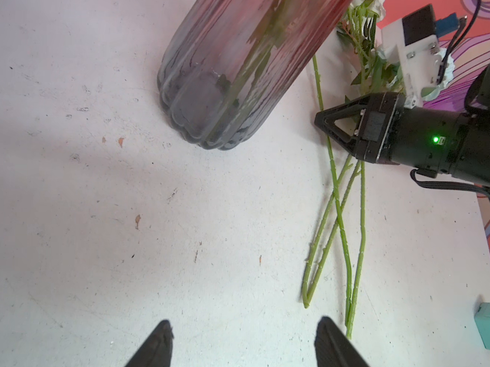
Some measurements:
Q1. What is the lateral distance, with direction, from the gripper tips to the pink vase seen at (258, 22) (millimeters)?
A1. Lining my fingers up with the pink vase seen at (258, 22) takes a sideways move of 11mm right.

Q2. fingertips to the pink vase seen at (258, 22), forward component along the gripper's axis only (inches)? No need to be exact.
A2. The along-axis distance from the fingertips to the pink vase seen at (258, 22) works out to 4in.

